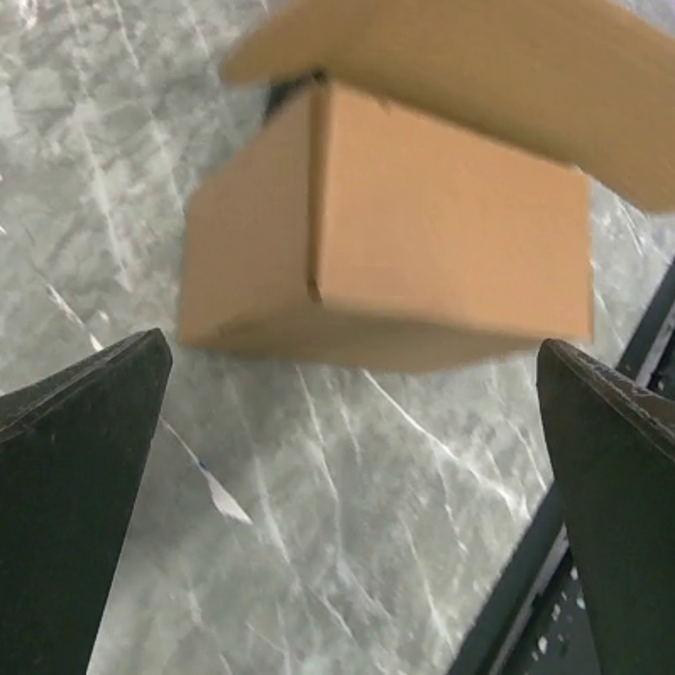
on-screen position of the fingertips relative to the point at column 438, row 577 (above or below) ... Above.
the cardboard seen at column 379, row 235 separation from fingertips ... 42 mm.
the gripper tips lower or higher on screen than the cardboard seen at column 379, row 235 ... Lower.
